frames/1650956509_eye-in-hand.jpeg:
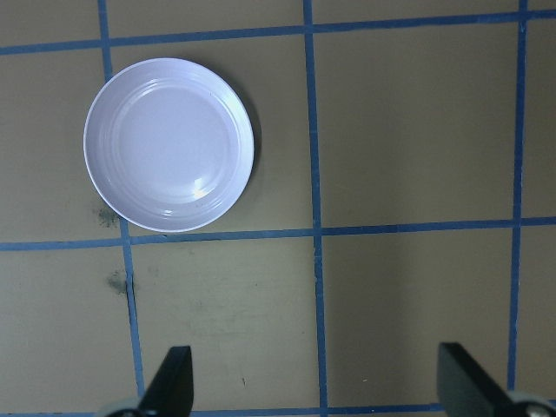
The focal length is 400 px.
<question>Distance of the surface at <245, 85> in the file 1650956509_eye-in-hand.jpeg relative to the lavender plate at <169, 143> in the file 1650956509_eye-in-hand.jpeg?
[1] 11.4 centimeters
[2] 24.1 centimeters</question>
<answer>[1] 11.4 centimeters</answer>
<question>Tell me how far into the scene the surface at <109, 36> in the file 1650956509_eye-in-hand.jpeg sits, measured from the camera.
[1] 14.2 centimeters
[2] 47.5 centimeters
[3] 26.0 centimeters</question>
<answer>[2] 47.5 centimeters</answer>
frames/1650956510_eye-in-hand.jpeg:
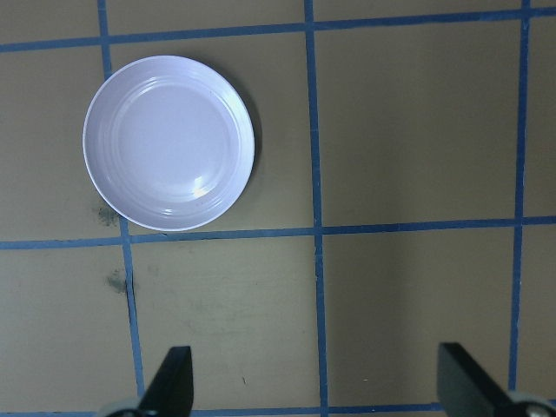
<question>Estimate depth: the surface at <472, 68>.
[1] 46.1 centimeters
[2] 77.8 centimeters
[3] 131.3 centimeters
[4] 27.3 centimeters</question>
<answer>[1] 46.1 centimeters</answer>
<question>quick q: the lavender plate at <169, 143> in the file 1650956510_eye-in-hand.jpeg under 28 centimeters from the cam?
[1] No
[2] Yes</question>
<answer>[1] No</answer>
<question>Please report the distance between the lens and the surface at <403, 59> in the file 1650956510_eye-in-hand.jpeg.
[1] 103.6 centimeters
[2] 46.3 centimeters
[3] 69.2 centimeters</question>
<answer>[2] 46.3 centimeters</answer>
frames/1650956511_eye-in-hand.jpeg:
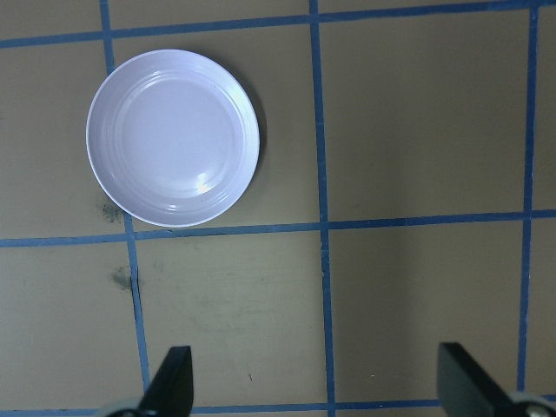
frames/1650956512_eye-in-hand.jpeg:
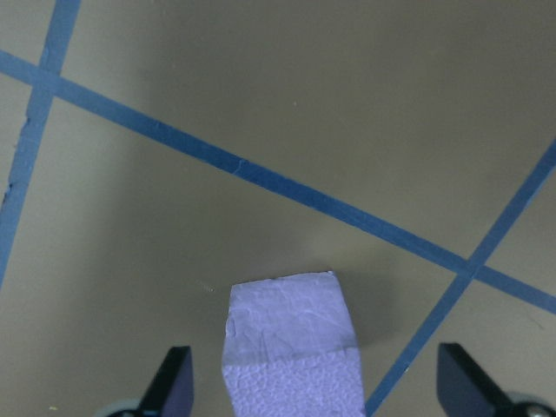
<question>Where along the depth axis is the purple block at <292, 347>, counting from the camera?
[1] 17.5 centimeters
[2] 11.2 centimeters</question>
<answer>[1] 17.5 centimeters</answer>
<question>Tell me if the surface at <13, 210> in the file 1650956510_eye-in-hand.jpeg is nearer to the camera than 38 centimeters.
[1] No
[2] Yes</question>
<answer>[1] No</answer>
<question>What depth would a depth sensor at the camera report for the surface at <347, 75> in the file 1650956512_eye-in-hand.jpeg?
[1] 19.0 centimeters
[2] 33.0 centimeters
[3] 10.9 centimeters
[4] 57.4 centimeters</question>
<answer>[1] 19.0 centimeters</answer>
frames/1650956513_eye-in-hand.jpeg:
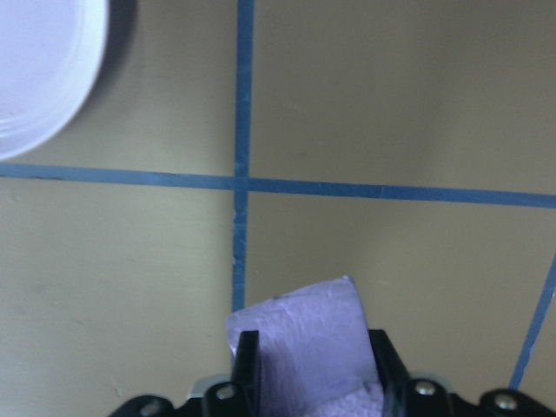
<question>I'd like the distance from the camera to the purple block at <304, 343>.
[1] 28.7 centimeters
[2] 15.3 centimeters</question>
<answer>[2] 15.3 centimeters</answer>
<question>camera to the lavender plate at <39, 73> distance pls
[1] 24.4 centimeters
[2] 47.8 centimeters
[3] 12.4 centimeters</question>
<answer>[1] 24.4 centimeters</answer>
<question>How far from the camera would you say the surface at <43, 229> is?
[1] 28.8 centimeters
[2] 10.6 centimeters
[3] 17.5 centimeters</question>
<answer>[1] 28.8 centimeters</answer>
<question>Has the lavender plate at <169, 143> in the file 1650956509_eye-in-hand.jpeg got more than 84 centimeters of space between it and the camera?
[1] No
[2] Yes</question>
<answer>[1] No</answer>
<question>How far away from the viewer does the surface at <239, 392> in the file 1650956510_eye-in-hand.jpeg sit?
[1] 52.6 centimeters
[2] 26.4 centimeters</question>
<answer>[1] 52.6 centimeters</answer>
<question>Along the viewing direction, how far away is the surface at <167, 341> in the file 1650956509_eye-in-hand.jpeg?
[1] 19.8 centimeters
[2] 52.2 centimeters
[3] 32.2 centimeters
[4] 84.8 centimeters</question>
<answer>[2] 52.2 centimeters</answer>
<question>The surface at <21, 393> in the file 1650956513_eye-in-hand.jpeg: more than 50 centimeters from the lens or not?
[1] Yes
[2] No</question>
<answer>[2] No</answer>
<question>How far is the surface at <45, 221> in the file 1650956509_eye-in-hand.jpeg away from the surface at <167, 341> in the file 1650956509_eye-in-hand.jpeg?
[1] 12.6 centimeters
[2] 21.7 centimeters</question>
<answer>[2] 21.7 centimeters</answer>
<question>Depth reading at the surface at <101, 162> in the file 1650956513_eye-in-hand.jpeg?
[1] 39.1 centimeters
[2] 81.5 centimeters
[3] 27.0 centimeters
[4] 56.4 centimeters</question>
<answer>[3] 27.0 centimeters</answer>
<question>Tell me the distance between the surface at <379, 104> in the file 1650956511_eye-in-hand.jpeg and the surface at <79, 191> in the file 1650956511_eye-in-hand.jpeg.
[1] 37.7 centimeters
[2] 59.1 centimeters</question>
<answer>[1] 37.7 centimeters</answer>
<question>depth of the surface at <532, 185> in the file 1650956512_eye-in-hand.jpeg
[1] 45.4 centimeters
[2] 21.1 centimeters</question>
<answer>[2] 21.1 centimeters</answer>
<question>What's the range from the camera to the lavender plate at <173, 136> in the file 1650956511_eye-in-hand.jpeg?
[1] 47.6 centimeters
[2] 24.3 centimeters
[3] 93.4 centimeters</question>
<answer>[1] 47.6 centimeters</answer>
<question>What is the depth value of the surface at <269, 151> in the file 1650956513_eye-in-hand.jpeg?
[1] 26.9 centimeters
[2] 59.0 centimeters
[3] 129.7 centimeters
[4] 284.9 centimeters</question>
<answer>[1] 26.9 centimeters</answer>
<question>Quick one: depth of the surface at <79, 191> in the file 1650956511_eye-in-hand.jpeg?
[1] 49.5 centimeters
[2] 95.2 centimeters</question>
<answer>[1] 49.5 centimeters</answer>
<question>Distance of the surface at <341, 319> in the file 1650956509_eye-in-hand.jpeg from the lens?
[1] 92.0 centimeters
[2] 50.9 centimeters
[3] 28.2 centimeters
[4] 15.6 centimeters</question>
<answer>[2] 50.9 centimeters</answer>
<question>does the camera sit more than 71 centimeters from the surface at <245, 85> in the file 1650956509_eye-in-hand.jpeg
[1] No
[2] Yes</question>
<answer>[1] No</answer>
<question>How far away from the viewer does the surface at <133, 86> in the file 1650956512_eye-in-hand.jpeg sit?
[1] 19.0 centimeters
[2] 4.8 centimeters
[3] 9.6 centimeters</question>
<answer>[1] 19.0 centimeters</answer>
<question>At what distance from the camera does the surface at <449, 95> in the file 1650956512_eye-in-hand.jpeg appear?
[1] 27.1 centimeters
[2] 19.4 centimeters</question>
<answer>[2] 19.4 centimeters</answer>
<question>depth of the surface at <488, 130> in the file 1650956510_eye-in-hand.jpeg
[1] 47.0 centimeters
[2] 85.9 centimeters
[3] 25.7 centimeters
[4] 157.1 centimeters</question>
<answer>[1] 47.0 centimeters</answer>
